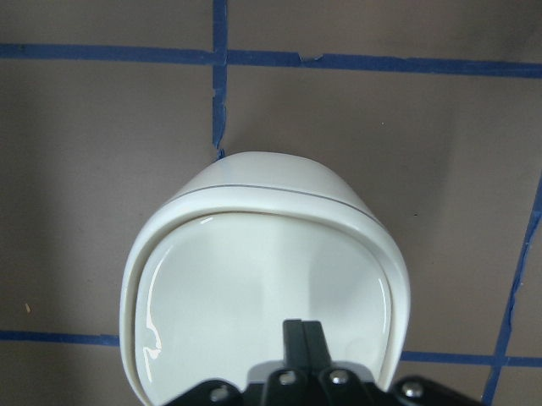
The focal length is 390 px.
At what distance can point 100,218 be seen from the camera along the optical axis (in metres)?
0.30

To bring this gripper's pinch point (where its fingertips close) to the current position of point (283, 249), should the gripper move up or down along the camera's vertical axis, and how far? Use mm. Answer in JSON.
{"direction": "up", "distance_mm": 39}

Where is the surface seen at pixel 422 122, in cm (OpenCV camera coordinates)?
(10.3, -5.5, 27.6)

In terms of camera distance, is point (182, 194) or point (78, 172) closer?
point (182, 194)

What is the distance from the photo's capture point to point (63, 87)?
274mm

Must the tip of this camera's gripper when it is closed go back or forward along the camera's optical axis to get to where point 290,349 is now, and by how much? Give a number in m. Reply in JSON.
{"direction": "back", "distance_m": 0.027}

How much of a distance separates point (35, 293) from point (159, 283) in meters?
0.22

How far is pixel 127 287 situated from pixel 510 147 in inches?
10.57

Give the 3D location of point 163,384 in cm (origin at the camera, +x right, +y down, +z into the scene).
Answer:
(-5.3, 8.7, 18.3)

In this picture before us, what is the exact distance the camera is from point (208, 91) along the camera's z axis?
0.894 feet

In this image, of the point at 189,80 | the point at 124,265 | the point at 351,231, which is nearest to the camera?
the point at 351,231

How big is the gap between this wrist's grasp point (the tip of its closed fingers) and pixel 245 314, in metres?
0.03

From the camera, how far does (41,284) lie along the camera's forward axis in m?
0.32

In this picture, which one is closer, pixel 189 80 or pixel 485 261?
pixel 189 80

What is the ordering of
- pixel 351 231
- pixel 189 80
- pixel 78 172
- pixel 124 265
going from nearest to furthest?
pixel 351 231
pixel 189 80
pixel 78 172
pixel 124 265

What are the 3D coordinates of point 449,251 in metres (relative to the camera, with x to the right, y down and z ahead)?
(0.135, 0.040, 0.306)

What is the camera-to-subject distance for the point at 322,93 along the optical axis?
272 mm

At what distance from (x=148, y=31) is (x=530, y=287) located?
34.7 centimetres

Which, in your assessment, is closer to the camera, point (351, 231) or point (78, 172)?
point (351, 231)

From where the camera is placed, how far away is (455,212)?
296 mm

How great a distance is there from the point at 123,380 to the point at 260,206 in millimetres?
286

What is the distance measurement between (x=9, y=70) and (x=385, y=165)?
10.79 inches

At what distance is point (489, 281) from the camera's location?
31.3 centimetres

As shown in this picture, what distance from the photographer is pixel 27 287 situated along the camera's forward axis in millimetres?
325

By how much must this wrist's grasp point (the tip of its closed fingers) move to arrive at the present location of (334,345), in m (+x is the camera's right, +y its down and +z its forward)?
(0.016, 0.005, 0.016)

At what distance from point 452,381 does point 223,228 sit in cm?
29.2

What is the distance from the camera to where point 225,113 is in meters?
0.28
